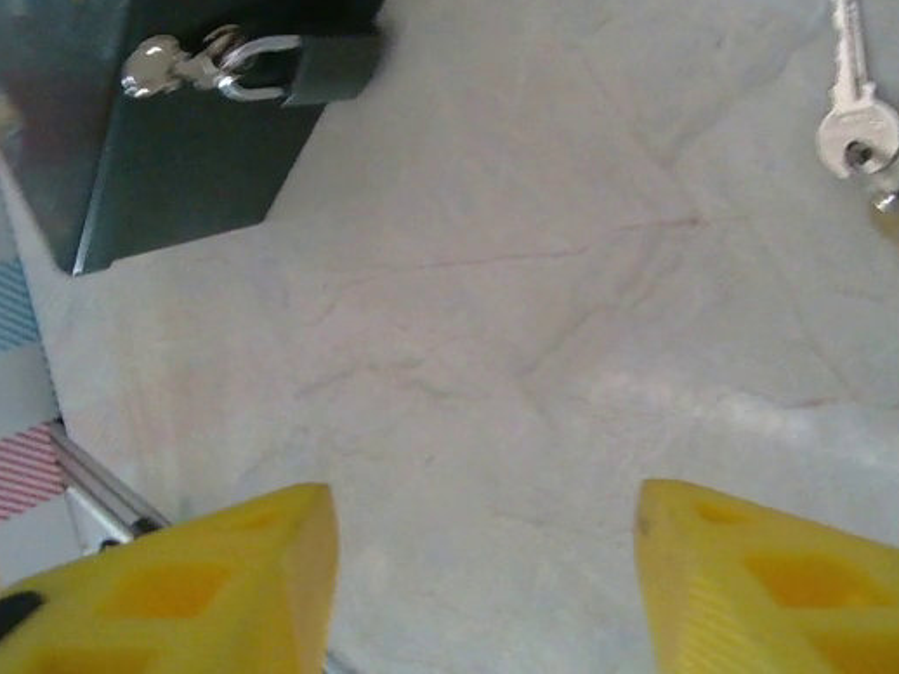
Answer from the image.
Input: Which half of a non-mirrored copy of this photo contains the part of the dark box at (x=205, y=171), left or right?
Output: left
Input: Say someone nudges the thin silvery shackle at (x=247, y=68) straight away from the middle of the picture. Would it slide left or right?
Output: left
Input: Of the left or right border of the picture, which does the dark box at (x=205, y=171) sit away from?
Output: right
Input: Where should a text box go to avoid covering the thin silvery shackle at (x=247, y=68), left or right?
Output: right
